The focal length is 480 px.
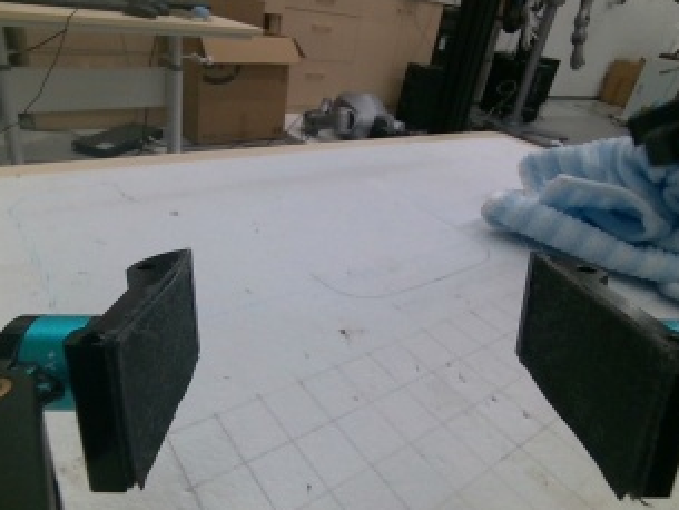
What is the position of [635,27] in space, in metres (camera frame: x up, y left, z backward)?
(1.932, -2.508, -4.241)

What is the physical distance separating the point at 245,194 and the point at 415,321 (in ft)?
0.584

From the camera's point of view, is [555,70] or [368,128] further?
[555,70]

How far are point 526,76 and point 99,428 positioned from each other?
389.0cm

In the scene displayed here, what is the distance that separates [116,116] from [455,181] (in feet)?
7.246

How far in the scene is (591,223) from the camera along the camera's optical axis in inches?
14.54

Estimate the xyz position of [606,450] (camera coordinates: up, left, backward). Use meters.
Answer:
(-0.031, -0.042, -0.078)

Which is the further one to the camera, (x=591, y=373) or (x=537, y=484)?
(x=537, y=484)

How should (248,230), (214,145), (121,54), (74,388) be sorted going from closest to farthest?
(74,388)
(248,230)
(121,54)
(214,145)

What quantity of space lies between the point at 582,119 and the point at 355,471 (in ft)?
15.226

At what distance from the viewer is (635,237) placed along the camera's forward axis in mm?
348

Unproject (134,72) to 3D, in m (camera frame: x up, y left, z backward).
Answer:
(0.682, 0.766, -1.759)

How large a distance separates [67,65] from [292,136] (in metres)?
1.158

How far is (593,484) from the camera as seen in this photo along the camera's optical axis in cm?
18.8

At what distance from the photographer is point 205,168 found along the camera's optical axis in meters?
0.407

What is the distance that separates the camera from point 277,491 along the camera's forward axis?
161 millimetres

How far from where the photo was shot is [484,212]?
38.1 centimetres

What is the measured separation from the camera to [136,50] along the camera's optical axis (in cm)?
190.1

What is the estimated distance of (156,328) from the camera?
0.257 feet

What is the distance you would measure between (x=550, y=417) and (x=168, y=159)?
346 mm

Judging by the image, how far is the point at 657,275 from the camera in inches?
13.11

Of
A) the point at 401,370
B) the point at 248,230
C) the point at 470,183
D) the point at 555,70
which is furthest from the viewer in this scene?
the point at 555,70

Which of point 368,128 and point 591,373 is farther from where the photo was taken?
point 368,128
